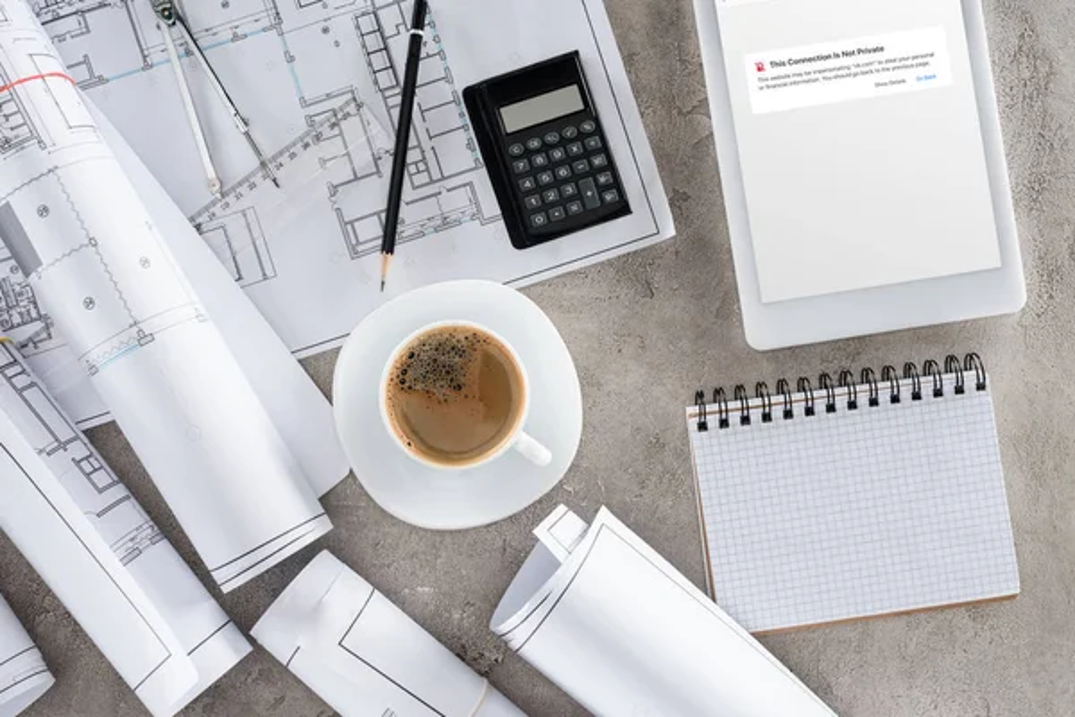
Measure how far the spiral notebook at column 851, row 495 and the notebook metal spiral binding at column 841, row 386 are from each other. 73 millimeters
What does the white saucer measure across? 158 millimeters
How wide is the coffee in cup at column 454, row 395 where the fingers would close on it? 87 millimeters
I want to know how far the black calculator is from the camera. 928 millimeters
The coffee in cup at column 454, row 395 from the white saucer at column 473, row 483, distance? 59 millimeters
please estimate depth for the white coffee cup at column 506, row 443 856 millimeters
Teleop here, how wide is the white coffee cup at column 506, row 443 so I can set the jaws? 88 millimeters
Length of the black calculator (longest side)? 111 millimeters
